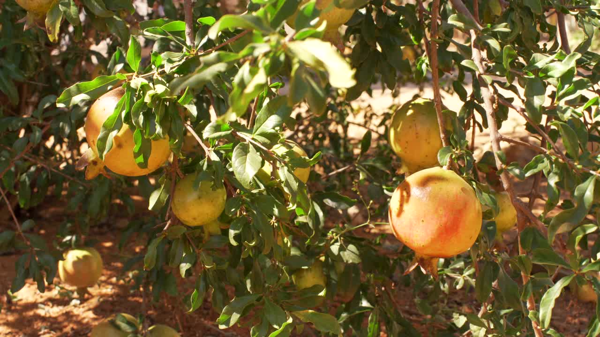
[request] What does the green leaf at x=87, y=90 measure lengthwise, in mm? No need to be exact.
[reply] 68 millimetres
[request] Using depth, how far is the red-blushed pomegranate at x=435, y=215 from the green leaf at x=87, y=90, in mm? No need to be exact.
[reply] 341 millimetres
[request] The red-blushed pomegranate at x=435, y=215 — how wide is it in reality, in mm? No need to be exact.
[reply] 85 millimetres
